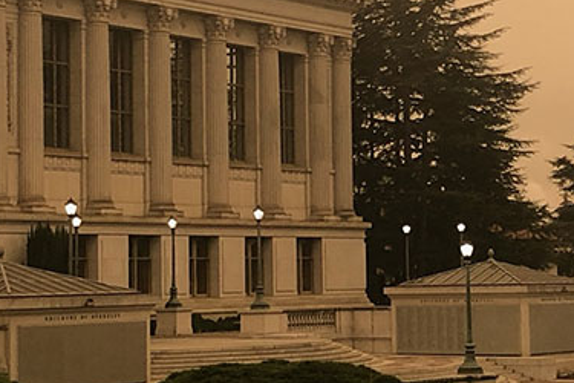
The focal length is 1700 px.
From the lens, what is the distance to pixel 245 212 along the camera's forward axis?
73492 millimetres

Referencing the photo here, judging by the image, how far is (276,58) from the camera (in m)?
75.0

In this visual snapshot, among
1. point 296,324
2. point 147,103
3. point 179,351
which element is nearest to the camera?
point 179,351

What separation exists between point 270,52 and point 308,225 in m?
7.88

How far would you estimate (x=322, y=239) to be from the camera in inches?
3020

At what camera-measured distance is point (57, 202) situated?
65.0 meters

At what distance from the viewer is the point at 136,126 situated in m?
69.2

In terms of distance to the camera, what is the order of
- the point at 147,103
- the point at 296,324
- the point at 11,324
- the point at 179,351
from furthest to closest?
1. the point at 147,103
2. the point at 296,324
3. the point at 179,351
4. the point at 11,324

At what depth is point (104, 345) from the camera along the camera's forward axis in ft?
122

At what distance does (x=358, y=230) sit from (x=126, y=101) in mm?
14480

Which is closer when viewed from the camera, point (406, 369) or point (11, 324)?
point (11, 324)

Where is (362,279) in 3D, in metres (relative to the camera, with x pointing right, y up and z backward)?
(3.47, -4.07, -78.86)

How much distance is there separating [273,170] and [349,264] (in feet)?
21.1

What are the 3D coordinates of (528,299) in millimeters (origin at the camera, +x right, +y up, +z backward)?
(7468, -3333, -52492)

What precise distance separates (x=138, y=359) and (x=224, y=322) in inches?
989

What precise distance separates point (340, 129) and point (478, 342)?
27.4m

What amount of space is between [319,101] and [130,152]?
1190cm

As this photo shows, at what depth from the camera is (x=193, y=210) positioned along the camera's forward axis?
71.0m

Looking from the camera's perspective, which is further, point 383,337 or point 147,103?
point 147,103

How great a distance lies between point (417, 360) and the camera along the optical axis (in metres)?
52.9

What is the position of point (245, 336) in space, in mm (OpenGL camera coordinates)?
(-1328, -4655, -55081)

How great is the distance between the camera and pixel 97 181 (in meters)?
66.2
